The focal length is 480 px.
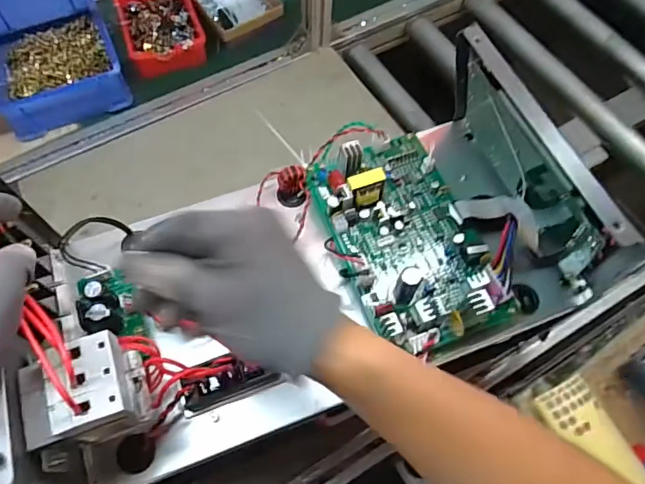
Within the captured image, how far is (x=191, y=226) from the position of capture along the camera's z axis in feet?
0.82

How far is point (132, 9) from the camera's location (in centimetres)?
88.7

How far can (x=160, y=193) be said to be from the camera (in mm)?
783

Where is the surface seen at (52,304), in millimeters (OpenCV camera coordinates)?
(-237, 55, 416)

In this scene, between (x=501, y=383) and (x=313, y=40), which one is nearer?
(x=501, y=383)

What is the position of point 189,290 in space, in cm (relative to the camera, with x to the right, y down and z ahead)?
(-6.8, 2.4, 24.4)

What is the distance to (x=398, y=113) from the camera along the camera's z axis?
33.21 inches

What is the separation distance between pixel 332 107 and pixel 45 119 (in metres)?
0.48

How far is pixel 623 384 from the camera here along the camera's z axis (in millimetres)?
618

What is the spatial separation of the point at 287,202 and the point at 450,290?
0.18m

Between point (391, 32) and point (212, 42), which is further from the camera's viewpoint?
point (391, 32)

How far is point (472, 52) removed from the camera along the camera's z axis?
40.5cm

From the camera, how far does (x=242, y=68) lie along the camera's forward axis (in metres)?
0.89

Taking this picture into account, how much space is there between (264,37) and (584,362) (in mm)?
749

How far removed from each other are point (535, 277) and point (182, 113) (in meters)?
0.65

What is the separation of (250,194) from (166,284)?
0.24 meters

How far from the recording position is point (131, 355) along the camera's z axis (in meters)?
0.36

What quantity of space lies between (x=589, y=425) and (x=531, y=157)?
0.38 m

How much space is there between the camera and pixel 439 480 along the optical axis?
0.887 ft

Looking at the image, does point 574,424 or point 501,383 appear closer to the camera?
point 574,424

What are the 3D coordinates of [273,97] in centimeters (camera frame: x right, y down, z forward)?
(-8.8, -25.7, 85.4)

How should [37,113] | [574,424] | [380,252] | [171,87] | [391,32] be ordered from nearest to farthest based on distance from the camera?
[380,252] < [574,424] < [37,113] < [171,87] < [391,32]

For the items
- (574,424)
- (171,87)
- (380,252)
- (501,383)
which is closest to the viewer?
(380,252)
